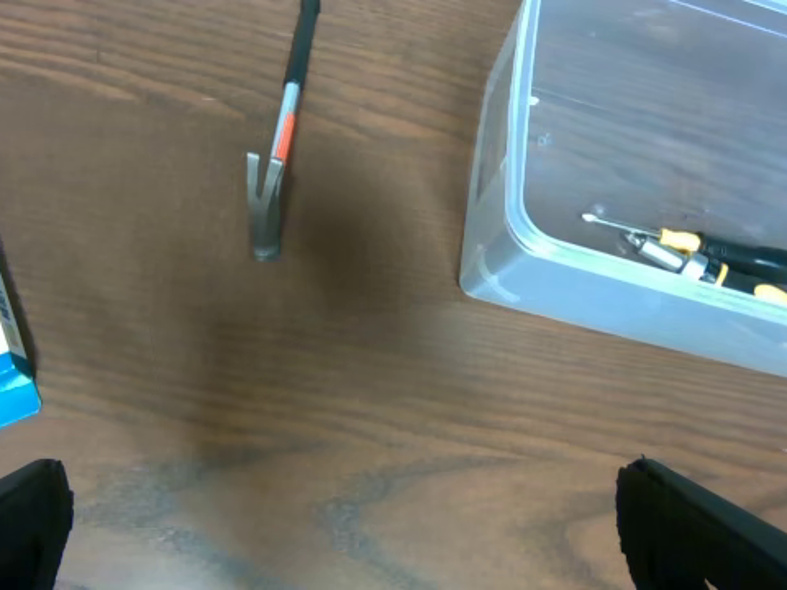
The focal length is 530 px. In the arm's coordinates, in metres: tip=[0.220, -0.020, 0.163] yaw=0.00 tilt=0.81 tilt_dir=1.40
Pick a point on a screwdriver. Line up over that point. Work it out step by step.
Screwdriver: pixel (782, 267)
Where the gripper would land: (293, 484)
Offset right in the image ≈ 0.292 m
Offset up in the image ≈ 0.128 m
Image right, in the arm's axes = (cos(yaw), sin(yaw)) = (cos(0.00), sin(0.00)) = (1.000, 0.000)
Image up, in the arm's axes = (-sin(yaw), cos(yaw)) = (0.000, 1.000)
Move = offset right * image right + offset up * image up = 0.292 * (1.000, 0.000) + 0.128 * (0.000, 1.000) = (0.292, 0.128) m
Goal = tip + move = (0.220, -0.020) + (0.292, 0.128) = (0.512, 0.108) m
Distance to move = sqrt(0.292^2 + 0.128^2) = 0.319 m
Lined up to begin with (within 0.02 m)? 0.319 >= 0.02, so no
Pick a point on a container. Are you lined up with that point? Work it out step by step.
Container: pixel (684, 113)
Where the gripper would land: (293, 484)
Offset right in the image ≈ 0.261 m
Offset up in the image ≈ 0.250 m
Image right, in the arm's axes = (cos(yaw), sin(yaw)) = (cos(0.00), sin(0.00)) = (1.000, 0.000)
Image up, in the arm's axes = (-sin(yaw), cos(yaw)) = (0.000, 1.000)
Move = offset right * image right + offset up * image up = 0.261 * (1.000, 0.000) + 0.250 * (0.000, 1.000) = (0.261, 0.250) m
Goal = tip + move = (0.220, -0.020) + (0.261, 0.250) = (0.481, 0.230) m
Distance to move = sqrt(0.261^2 + 0.250^2) = 0.361 m
Lined up (within 0.02 m)? 0.361 >= 0.02, so no
